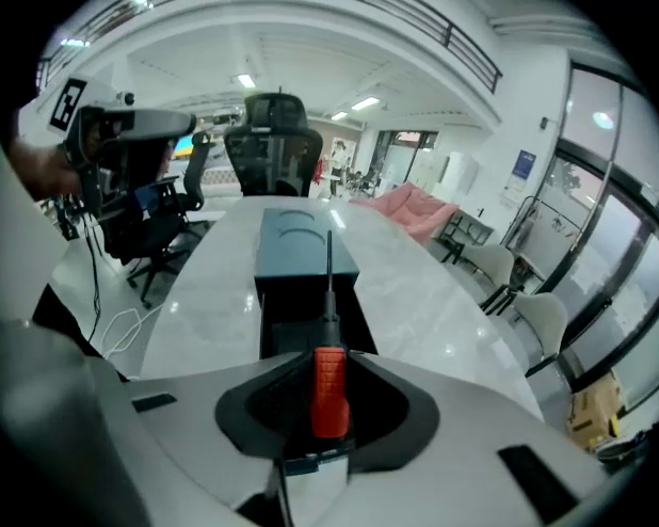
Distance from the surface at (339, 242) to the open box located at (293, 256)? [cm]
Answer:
9.2
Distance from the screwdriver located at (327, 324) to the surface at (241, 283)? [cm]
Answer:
21.8
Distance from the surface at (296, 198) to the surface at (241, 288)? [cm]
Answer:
54.0
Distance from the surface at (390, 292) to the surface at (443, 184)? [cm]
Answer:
342.1
